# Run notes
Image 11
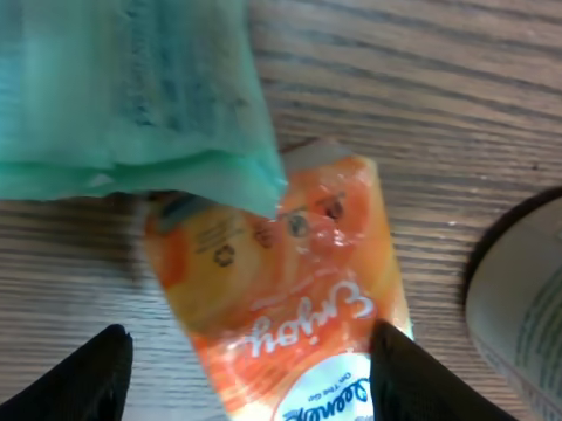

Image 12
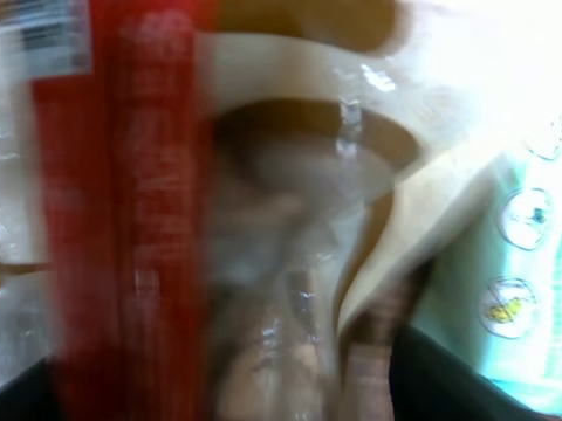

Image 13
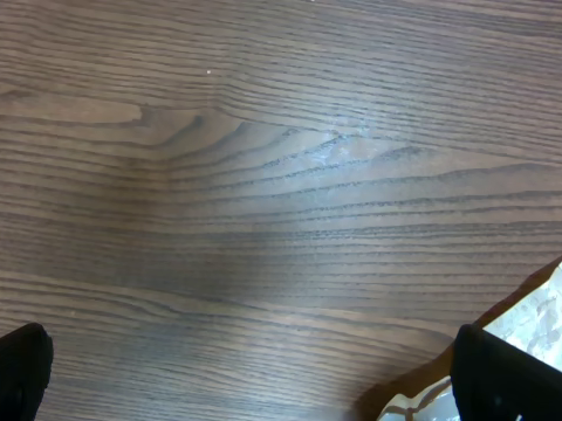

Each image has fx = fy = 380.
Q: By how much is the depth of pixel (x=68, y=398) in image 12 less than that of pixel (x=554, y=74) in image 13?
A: 209 millimetres.
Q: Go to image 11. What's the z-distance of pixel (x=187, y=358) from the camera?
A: 119 millimetres.
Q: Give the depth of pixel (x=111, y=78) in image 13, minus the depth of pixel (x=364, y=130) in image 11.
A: 140 millimetres.
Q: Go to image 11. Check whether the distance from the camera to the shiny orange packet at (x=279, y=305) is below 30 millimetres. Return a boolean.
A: False
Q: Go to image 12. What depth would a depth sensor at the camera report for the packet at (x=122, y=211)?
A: 58 millimetres.
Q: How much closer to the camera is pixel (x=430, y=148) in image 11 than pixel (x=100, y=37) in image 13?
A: 132 millimetres.
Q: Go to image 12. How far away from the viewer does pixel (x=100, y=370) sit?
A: 60 millimetres.
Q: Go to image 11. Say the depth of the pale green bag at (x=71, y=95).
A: 61 millimetres.
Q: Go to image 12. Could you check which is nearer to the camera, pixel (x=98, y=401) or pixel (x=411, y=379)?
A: Pixel (x=98, y=401).
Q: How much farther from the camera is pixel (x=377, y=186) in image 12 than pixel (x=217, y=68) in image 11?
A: 23 millimetres.
